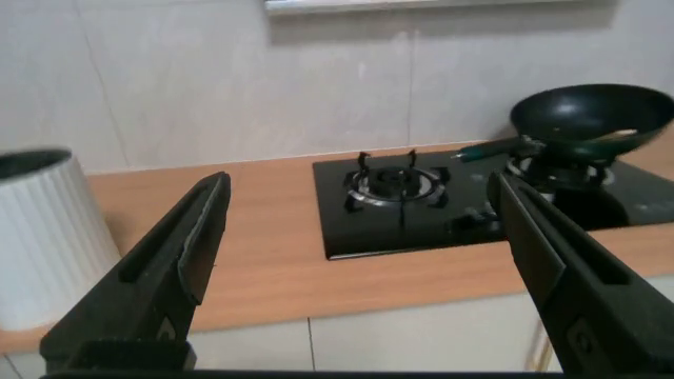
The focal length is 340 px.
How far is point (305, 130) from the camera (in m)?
0.994
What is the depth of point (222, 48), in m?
0.867
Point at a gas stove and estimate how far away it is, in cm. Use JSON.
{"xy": [403, 203], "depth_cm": 67.5}
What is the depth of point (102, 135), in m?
0.924
